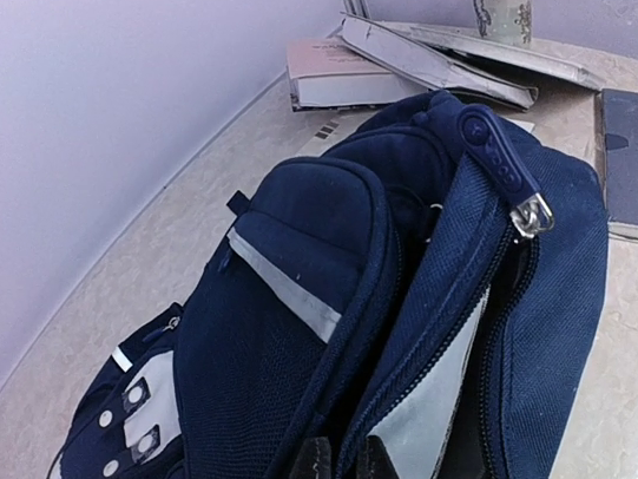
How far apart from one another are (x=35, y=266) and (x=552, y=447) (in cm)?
60.3

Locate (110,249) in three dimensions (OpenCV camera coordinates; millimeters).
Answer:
(-296, 13, 541)

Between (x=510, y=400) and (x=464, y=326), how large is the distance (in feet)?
0.083

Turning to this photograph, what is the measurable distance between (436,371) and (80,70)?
55.2cm

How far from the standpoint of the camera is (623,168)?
0.324m

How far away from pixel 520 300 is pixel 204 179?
1.665 feet

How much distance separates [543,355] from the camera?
10.8cm

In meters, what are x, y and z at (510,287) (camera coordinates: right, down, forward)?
(0.056, 0.014, 0.113)

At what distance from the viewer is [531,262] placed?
0.375 ft

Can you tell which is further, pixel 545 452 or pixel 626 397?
pixel 626 397

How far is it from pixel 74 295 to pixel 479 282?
556 mm

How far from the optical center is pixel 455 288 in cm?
10.6

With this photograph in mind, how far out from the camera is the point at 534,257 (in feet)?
0.377

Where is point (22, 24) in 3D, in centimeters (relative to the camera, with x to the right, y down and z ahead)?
(-36.0, -26.1, 36.8)

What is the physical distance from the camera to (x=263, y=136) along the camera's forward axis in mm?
576

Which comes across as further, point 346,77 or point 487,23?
point 487,23

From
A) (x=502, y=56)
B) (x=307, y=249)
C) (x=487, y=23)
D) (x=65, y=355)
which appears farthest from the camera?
(x=487, y=23)

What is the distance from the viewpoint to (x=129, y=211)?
1.910 feet

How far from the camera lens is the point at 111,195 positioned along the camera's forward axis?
55.1cm

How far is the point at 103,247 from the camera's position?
56.4 cm

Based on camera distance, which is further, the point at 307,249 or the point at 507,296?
the point at 307,249

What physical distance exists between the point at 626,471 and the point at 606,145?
307 millimetres

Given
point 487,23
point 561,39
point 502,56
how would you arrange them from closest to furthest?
1. point 502,56
2. point 487,23
3. point 561,39
